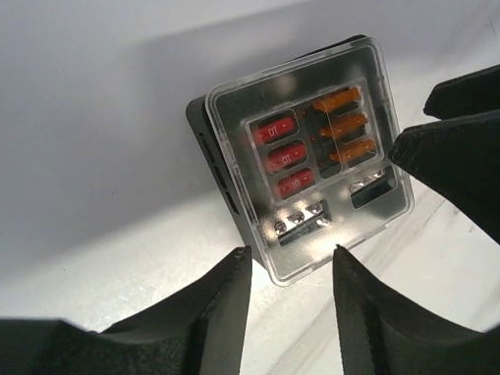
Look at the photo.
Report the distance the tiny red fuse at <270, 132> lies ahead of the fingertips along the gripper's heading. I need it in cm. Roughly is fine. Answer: 4 centimetres
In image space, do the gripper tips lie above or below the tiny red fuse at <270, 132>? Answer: Below
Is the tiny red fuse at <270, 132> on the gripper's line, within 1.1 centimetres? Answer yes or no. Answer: No
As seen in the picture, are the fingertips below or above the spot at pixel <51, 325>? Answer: Above
